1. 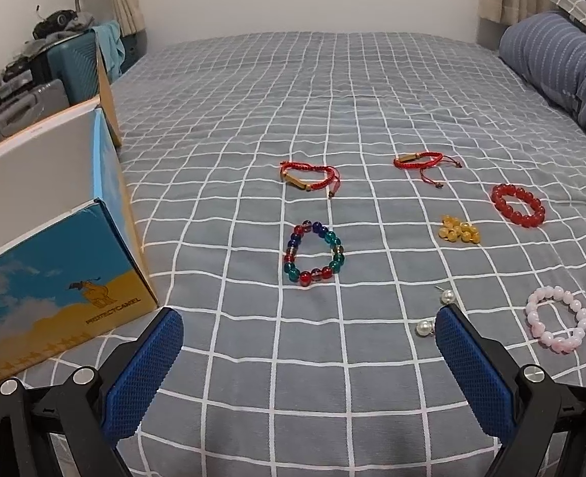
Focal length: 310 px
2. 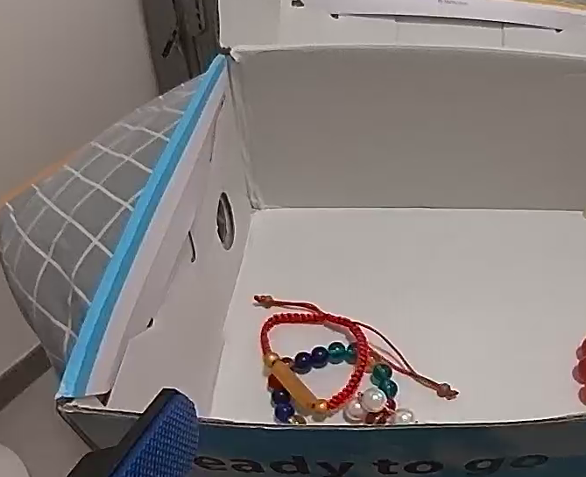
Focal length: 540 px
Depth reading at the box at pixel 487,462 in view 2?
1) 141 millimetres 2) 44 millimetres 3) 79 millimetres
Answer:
1) 141 millimetres
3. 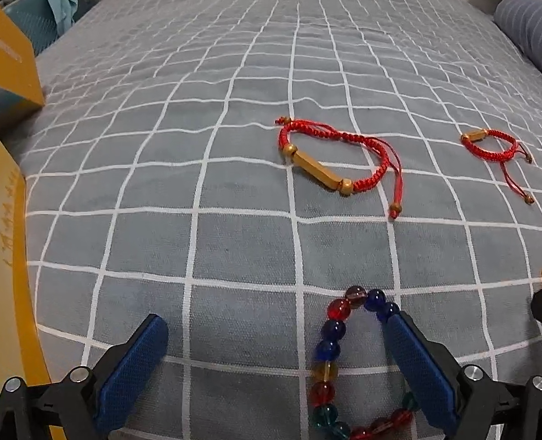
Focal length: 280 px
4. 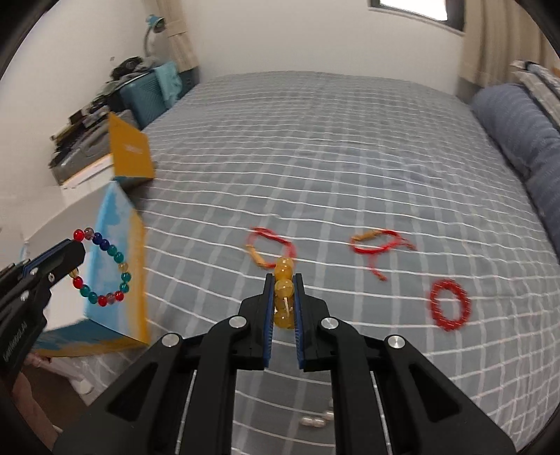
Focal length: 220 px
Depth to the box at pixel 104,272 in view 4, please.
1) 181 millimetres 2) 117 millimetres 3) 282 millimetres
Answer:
1) 181 millimetres
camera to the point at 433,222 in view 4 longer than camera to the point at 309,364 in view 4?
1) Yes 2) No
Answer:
1) Yes
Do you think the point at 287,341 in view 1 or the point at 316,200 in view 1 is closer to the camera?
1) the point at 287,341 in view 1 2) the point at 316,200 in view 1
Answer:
1) the point at 287,341 in view 1
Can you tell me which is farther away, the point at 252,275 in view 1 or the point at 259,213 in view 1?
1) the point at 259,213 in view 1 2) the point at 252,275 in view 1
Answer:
1) the point at 259,213 in view 1
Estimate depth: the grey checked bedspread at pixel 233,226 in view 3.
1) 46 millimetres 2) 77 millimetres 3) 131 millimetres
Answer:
3) 131 millimetres
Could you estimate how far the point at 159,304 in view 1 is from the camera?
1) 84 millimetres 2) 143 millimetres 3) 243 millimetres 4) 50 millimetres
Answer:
3) 243 millimetres
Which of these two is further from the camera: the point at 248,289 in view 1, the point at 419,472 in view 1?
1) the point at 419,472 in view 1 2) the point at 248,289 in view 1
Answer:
2) the point at 248,289 in view 1
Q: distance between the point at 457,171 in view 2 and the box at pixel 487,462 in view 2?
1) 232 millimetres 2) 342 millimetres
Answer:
1) 232 millimetres
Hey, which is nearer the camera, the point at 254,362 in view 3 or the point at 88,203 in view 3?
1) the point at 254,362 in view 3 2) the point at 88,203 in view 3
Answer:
1) the point at 254,362 in view 3
